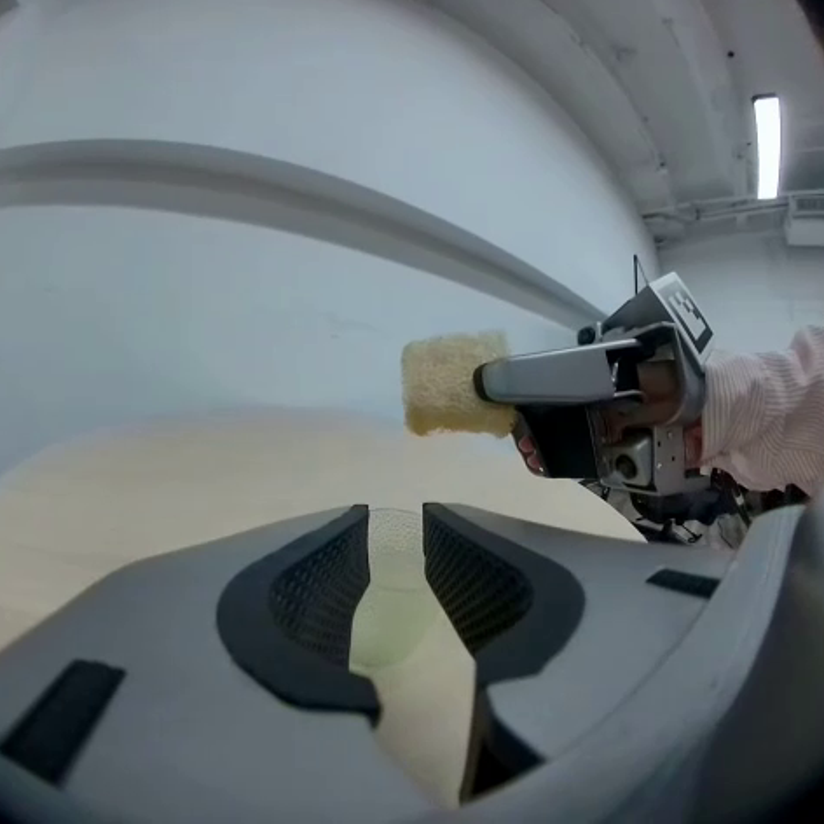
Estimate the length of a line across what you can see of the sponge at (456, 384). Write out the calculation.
Physical span ≈ 6.3 cm
Edge pixels: (453, 333), (459, 431)
Apparent span = √((459 − 453)² + (431 − 333)²) = 98 px
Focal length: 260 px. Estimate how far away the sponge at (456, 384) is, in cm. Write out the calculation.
Distance from the camera = focal length × physical span ÷ apparent span = 260 × 6.3 ÷ 98 = 16.7 cm
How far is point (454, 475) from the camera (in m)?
0.473
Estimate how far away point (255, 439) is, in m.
0.490
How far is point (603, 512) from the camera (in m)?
0.350
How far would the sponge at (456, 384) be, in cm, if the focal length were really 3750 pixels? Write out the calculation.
Distance from the camera = focal length × physical span ÷ apparent span = 3750 × 6.3 ÷ 98 = 241.1 cm
